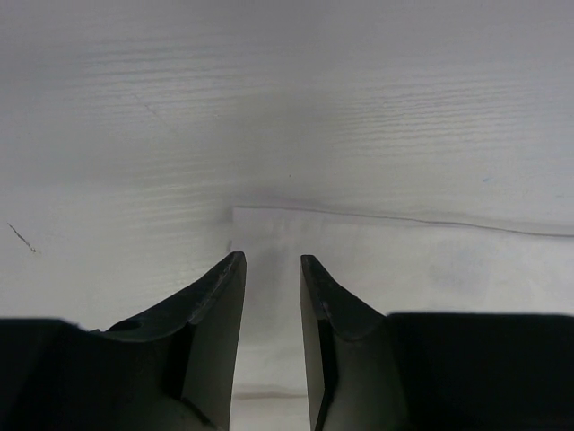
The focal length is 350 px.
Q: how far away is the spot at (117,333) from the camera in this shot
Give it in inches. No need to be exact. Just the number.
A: 3
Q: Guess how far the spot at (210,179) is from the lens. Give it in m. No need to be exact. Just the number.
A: 0.16
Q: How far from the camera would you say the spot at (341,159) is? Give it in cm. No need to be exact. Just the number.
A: 17
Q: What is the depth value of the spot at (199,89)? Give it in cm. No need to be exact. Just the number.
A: 15
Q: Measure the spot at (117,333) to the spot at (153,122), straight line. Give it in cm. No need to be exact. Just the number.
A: 11
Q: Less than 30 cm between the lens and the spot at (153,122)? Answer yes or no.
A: Yes
